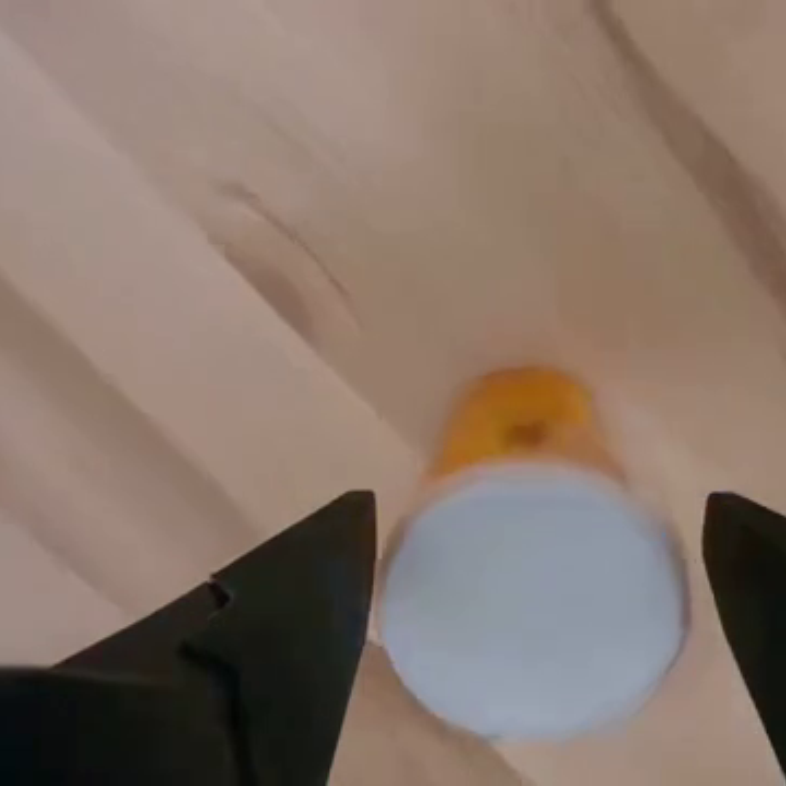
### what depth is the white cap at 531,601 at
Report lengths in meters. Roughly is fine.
0.10m.

